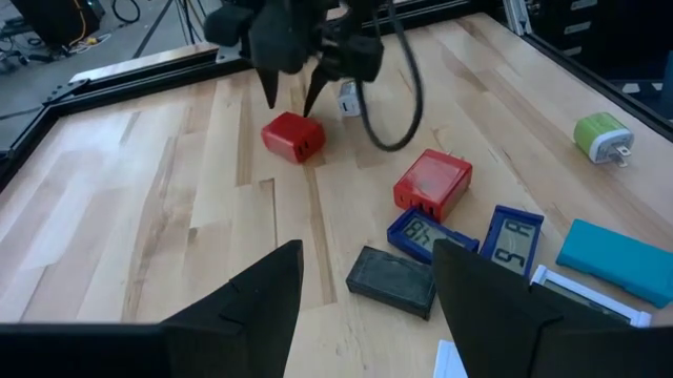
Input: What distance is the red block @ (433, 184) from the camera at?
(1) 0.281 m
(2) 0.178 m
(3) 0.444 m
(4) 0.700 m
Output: 1
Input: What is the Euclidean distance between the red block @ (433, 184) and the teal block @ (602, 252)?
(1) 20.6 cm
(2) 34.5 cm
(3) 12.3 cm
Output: 3
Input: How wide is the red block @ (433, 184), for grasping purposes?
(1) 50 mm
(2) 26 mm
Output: 1
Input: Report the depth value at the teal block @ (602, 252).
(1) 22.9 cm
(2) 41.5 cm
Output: 1
